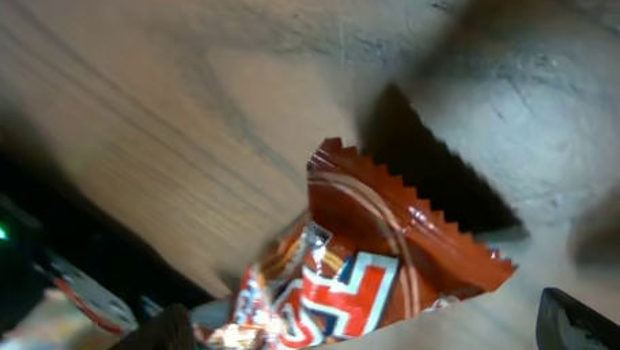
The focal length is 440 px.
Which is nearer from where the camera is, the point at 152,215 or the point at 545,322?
the point at 545,322

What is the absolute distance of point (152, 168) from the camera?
19.6 centimetres

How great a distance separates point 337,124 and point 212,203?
87mm

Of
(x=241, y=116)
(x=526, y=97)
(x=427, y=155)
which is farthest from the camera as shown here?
(x=241, y=116)

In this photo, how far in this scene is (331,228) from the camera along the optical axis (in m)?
0.10

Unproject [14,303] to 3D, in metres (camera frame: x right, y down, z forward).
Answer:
(-0.187, 0.081, 0.300)

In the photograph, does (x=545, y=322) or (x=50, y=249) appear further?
(x=50, y=249)

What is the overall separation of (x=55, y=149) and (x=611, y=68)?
266mm

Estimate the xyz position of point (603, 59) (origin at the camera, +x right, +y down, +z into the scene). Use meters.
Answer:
(0.048, -0.019, 0.067)

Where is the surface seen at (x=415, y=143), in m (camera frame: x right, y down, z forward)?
(0.025, -0.007, 0.101)

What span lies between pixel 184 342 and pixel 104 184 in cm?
16.9

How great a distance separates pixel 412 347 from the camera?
0.16m

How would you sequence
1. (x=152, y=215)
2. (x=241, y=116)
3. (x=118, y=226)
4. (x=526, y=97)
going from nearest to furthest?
(x=526, y=97), (x=241, y=116), (x=152, y=215), (x=118, y=226)

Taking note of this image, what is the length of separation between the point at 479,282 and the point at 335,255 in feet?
0.10

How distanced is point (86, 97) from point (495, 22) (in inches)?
6.68

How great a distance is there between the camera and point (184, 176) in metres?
0.18

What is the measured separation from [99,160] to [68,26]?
3.15 inches

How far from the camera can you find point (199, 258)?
0.753 feet

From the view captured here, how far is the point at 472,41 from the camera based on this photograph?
0.08 metres

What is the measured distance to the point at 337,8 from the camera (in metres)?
0.09

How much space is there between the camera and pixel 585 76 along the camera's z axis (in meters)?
0.07

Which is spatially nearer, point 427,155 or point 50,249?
point 427,155

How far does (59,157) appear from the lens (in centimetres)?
26.1
